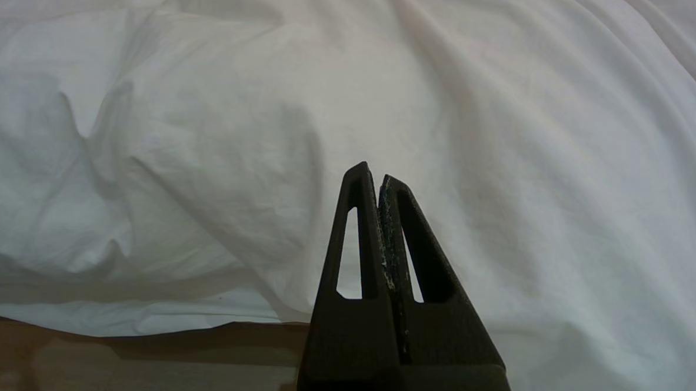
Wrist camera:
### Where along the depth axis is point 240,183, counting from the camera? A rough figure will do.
~0.29 m

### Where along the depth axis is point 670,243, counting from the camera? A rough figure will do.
~0.25 m

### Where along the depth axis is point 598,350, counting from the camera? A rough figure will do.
~0.23 m

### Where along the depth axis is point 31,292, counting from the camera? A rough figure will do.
~0.46 m

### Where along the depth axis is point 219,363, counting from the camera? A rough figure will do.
~0.72 m

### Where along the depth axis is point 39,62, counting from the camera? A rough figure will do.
~0.32 m

